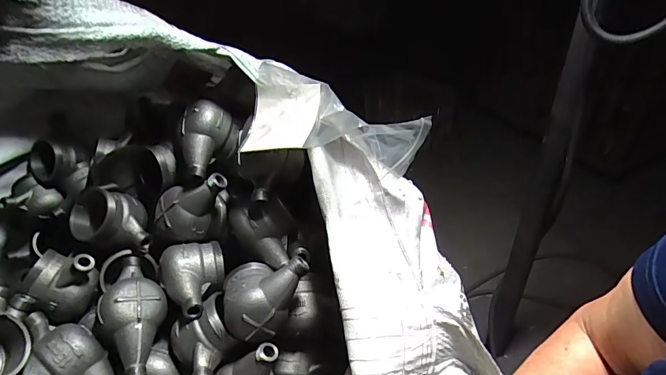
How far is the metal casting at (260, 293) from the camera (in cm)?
55.0
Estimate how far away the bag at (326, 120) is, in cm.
52.8
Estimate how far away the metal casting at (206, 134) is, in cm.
61.5
